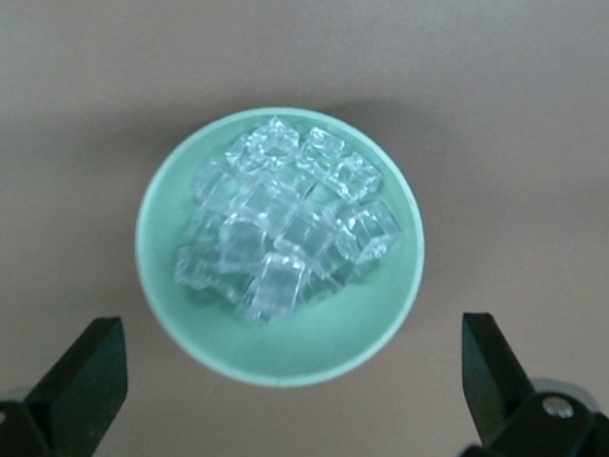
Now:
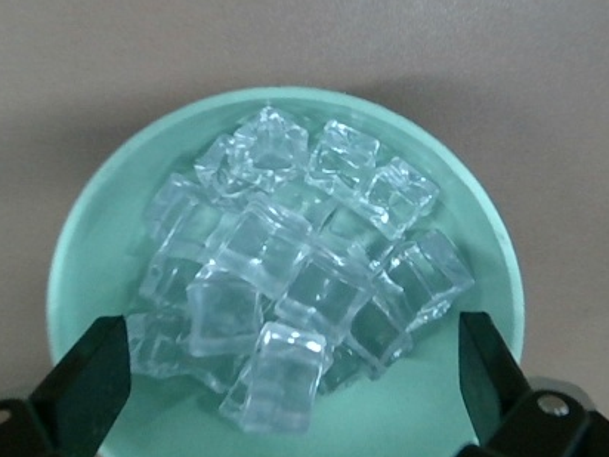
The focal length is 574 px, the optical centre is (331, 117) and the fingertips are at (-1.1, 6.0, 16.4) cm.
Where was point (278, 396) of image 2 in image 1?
[273, 297]
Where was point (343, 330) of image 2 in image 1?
[316, 261]
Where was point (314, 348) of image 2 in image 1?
[297, 266]
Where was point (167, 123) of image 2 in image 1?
[210, 128]
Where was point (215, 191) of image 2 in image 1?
[238, 169]
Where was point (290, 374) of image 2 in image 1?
[282, 283]
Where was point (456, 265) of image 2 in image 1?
[390, 224]
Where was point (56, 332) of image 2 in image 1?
[140, 253]
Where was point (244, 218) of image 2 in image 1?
[256, 187]
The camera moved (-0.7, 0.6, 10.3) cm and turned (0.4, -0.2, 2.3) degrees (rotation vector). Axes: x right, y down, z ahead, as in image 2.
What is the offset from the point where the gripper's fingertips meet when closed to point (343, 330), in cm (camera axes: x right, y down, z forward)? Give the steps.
In image 1: (316, 261)
Lens distortion: small
With the camera's turn undone = (316, 261) rotated by (-0.4, 0.2, -2.3) degrees = (324, 266)
Parallax in y = 266 - 330 = -64 px
Pixels from centre = 266 - 117 = 149 px
Depth = (focal length * move down - pixels from centre * move ahead) / parallax = (574 * 0.6 - 149 * 10.3) / (-64) = (344.4 - 1534.7) / (-64) = -1190.3 / (-64) = 18.6 cm
Right of the camera = (x - centre x) * depth / focal length = (343 - 331) * 18.6 / 574 = 0.4 cm
Down from the camera = (y - centre y) * depth / focal length = (330 - 117) * 18.6 / 574 = 6.9 cm
Offset = (right, down, depth) - fingertips = (0.4, 6.9, 18.6) - (-1.1, 6.0, 16.4) = (1.5, 0.9, 2.2) cm
Between the fingers? no
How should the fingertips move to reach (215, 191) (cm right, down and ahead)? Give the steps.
In image 1: (238, 169)
Lens distortion: small
With the camera's turn undone = (238, 169) rotated by (-0.4, 0.2, -2.3) degrees = (242, 177)
Parallax in x = 242 - 215 = 27 px
Pixels from centre = 242 - 331 = -89 px
Depth = (focal length * move right - pixels from centre * move ahead) / parallax = (574 * (-0.7) - (-89) * 10.3) / 27 = (-401.8 - (-916.7)) / 27 = 514.9 / 27 = 19.1 cm
Right of the camera = (x - centre x) * depth / focal length = (215 - 331) * 19.1 / 574 = -3.9 cm
Down from the camera = (y - centre y) * depth / focal length = (191 - 117) * 19.1 / 574 = 2.5 cm
Offset = (right, down, depth) - fingertips = (-3.9, 2.5, 19.1) - (-1.1, 6.0, 16.4) = (-2.8, -3.5, 2.7) cm
Between the fingers? no
